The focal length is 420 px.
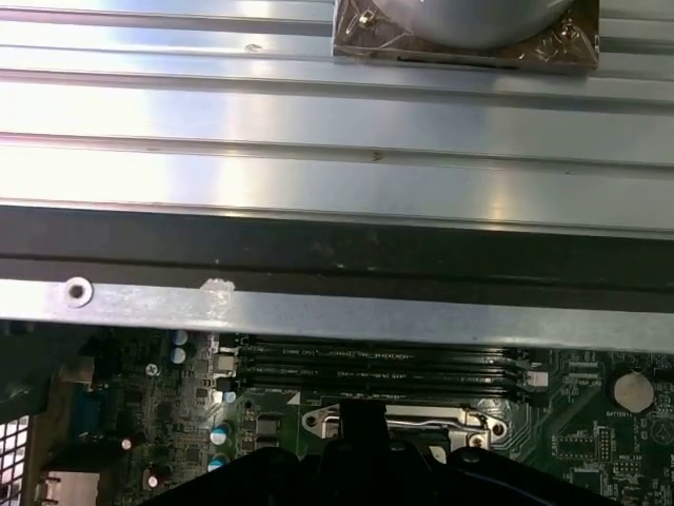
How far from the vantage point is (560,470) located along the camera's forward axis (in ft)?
0.682

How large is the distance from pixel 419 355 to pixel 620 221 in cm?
14.6

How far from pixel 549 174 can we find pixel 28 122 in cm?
31.0

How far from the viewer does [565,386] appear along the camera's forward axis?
21.1 cm

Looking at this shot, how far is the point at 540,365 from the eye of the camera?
8.14 inches

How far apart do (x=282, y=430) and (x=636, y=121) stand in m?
0.273

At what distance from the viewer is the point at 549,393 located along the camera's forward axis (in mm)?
211

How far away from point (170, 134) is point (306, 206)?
0.092 metres

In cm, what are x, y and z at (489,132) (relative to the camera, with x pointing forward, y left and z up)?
(25.2, -9.4, 7.6)

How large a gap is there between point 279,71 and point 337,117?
1.80 inches

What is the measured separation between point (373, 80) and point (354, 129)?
0.032 m

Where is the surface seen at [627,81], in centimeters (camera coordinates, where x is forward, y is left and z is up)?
(25.4, -18.0, 10.8)

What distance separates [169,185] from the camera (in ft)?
0.795

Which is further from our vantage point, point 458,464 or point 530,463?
point 530,463

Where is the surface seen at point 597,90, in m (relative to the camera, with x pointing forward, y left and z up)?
(0.253, -0.161, 0.103)

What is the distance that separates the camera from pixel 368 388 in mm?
209

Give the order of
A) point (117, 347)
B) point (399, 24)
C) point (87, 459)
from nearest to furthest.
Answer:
point (87, 459) < point (117, 347) < point (399, 24)

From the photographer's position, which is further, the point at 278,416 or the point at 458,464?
the point at 278,416

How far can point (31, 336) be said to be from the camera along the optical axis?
0.135 meters

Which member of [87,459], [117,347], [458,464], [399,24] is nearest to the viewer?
[458,464]

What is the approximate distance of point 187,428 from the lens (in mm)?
208

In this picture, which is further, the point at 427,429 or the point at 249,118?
the point at 249,118

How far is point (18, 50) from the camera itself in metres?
0.249
